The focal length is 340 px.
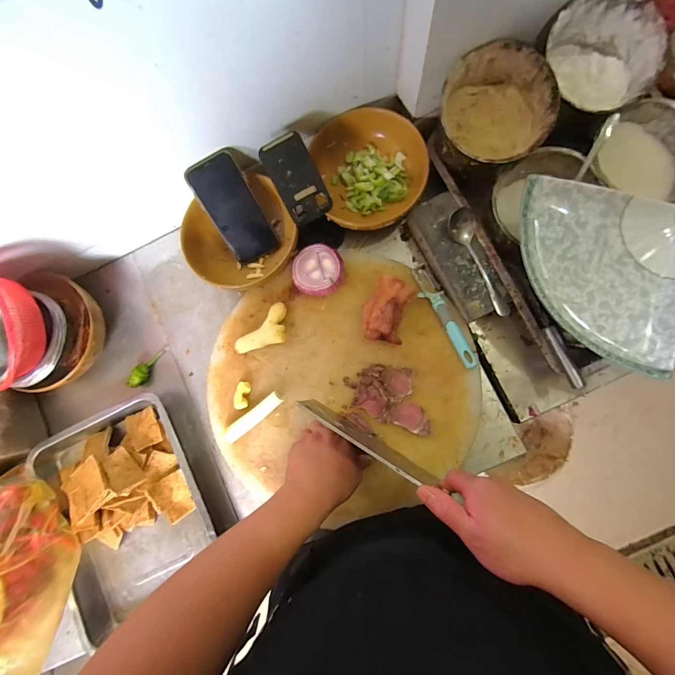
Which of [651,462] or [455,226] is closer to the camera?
[455,226]

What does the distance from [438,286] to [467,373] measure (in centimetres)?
14.6

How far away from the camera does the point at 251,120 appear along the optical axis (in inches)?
18.47

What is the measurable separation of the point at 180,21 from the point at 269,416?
480 mm

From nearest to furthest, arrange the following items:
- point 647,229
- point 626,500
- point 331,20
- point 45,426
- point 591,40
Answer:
point 331,20 → point 647,229 → point 591,40 → point 45,426 → point 626,500

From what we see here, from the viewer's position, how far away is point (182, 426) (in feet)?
1.875

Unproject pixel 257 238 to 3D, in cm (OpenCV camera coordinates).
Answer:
(-13.2, -16.4, 55.8)

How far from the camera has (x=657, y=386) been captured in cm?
123.2

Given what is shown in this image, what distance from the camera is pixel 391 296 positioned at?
19.81 inches

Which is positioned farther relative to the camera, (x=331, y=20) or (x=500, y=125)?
(x=500, y=125)

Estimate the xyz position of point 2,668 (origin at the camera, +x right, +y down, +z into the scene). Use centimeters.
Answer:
(-44.6, 44.1, 44.9)

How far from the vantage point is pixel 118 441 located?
21.81 inches

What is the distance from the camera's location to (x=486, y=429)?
1.728 ft

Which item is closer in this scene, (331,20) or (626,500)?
(331,20)

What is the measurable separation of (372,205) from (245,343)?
0.305 metres

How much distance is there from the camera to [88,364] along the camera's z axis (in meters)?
0.559

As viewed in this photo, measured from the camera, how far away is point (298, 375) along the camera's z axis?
0.548 meters

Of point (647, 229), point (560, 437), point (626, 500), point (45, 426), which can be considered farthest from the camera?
point (626, 500)

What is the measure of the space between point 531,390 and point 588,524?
3.543ft

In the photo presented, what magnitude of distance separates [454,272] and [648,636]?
1.371 ft

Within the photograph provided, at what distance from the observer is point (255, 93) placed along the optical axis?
1.428 ft

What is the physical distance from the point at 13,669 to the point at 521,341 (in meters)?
0.850

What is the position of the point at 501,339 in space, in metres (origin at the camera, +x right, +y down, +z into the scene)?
(0.267, 0.004, 0.549)
